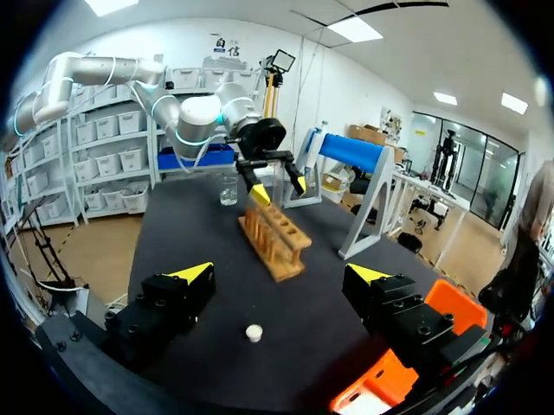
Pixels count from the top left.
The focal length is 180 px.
Checking: how far is the stopper at pixel column 254, row 333 from my camera right now? Reply in plain English. Answer: The camera is 8.1 in from the stopper at pixel column 254, row 333.
Tell me if the spot at pixel column 363, row 120 is farther away than the spot at pixel column 158, row 89. Answer: yes
Work out how far the stopper at pixel column 254, row 333 is from the spot at pixel column 175, row 81. Reply in plain English. Answer: Close to 80.5 in.
Find the real distance, not the image one, between the spot at pixel column 251, row 47 and the spot at pixel column 285, row 283. Reply in plain English. Answer: ~111.3 in
Is the spot at pixel column 251, row 47 further away from the camera than the spot at pixel column 405, row 138? Answer: no
Which is at less depth: the spot at pixel column 175, row 81 or the spot at pixel column 285, row 283? Reply in plain English. Answer: The spot at pixel column 285, row 283, I think.
How far does the spot at pixel column 212, row 310 lie from the point of view of this shot? Reply in plain English. Answer: It's about 10.0 in away.
